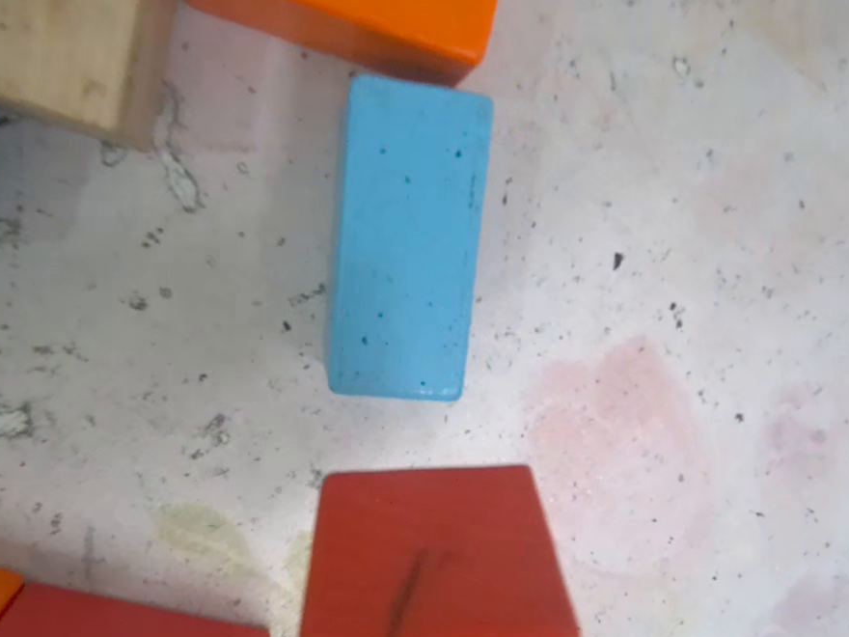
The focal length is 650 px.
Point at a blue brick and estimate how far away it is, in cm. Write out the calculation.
Position in the image: (416, 133)
Edge pixels: (337, 232), (476, 247)
Size in pixels = sqrt((476 - 337)^2 + (247 - 232)^2) = 140 px
Physical size: about 2.8 cm
Depth = focal length * physical size / size in pixels = 650 * 2.8 / 140 = 13.0 cm
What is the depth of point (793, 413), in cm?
19.1
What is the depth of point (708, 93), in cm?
16.6
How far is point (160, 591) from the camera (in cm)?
16.2
